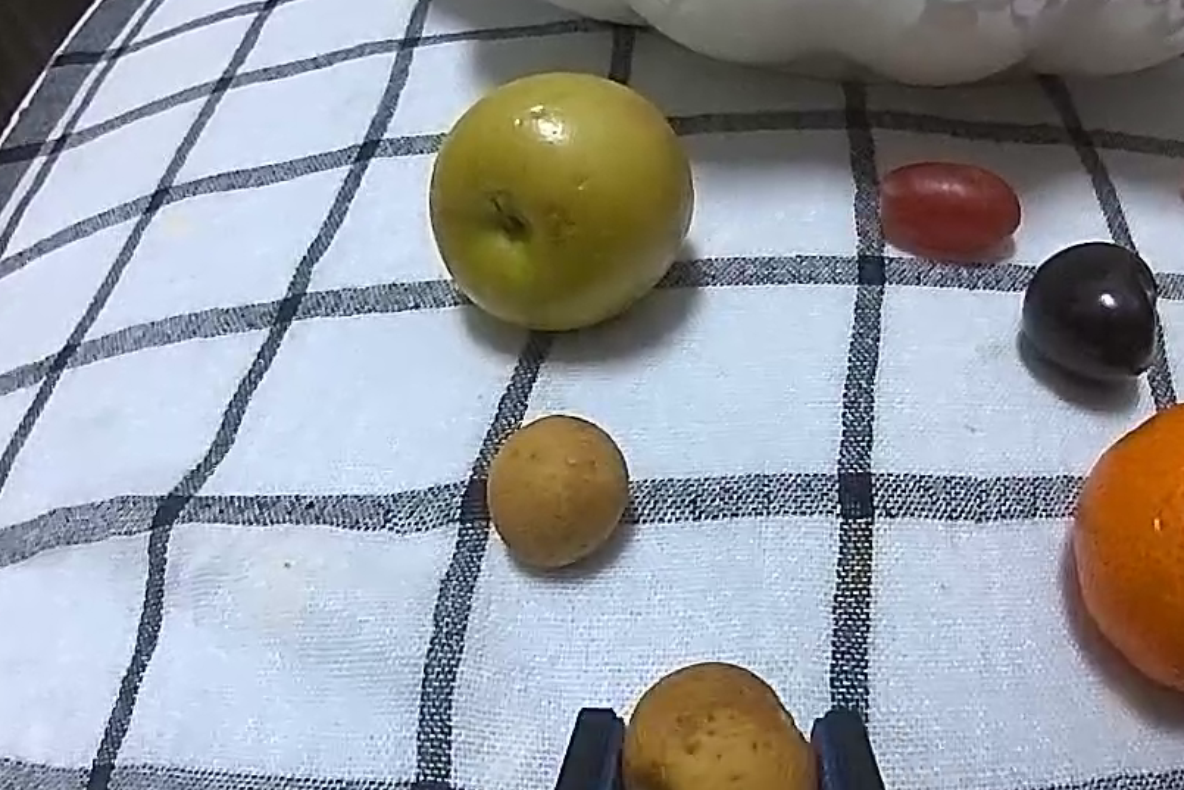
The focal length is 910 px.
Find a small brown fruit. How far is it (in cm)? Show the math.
Position in the image: (718, 762)
Edge pixels: (622, 765), (818, 765)
Apparent size = 818 − 622 = 196 px
True size ≈ 2.4 cm
Depth = focal length × true size / apparent size = 910 × 2.4 / 196 = 11.1 cm
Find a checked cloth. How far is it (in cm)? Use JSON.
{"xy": [141, 686], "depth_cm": 13.2}
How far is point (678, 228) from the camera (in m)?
0.156
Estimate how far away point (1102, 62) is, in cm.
18.1
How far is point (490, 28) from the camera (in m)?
0.229
